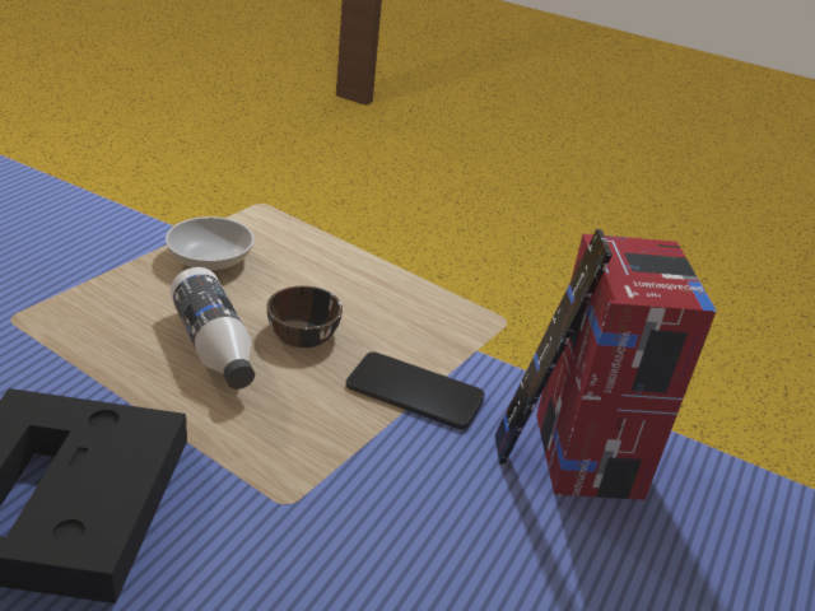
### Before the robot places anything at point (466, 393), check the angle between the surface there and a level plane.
0 deg

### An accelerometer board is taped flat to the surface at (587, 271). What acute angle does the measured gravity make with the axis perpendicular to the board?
79 deg

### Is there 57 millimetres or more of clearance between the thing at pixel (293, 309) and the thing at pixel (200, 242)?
yes

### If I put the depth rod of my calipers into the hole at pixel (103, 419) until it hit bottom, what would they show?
5 millimetres

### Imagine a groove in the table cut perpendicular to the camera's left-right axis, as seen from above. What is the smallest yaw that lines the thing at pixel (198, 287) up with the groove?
31 deg

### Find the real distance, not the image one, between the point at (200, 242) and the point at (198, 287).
190 millimetres

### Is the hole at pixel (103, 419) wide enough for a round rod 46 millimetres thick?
no

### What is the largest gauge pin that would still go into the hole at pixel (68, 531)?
25 millimetres

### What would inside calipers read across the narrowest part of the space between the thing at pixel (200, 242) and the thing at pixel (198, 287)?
49 millimetres

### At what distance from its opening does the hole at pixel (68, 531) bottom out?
3 millimetres

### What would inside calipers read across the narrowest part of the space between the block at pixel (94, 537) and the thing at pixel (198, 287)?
68 millimetres

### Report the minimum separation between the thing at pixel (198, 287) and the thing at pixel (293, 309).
33 millimetres

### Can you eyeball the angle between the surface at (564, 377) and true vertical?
0 deg

